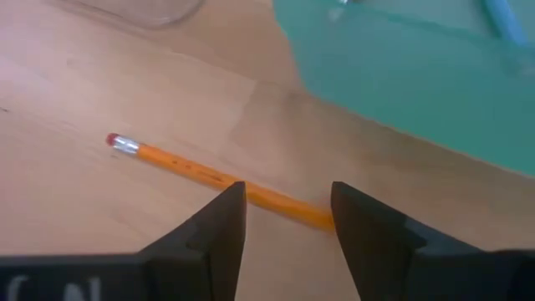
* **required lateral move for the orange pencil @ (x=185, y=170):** left
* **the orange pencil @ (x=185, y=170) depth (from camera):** 0.14m
